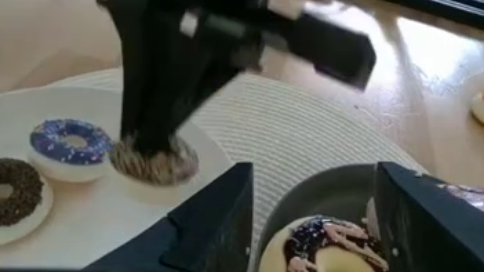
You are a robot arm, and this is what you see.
**Question:** Determine if the end effector, advanced 10 cm along its pointing direction, would still be short of the chocolate-iced donut at column 339, row 267.
[A] No
[B] Yes
**Answer:** A

**Question:** Q: lateral offset of the chocolate-iced donut at column 339, row 267 from the end effector's fingertips.
[A] 2 cm to the right
[B] 2 cm to the left
**Answer:** A

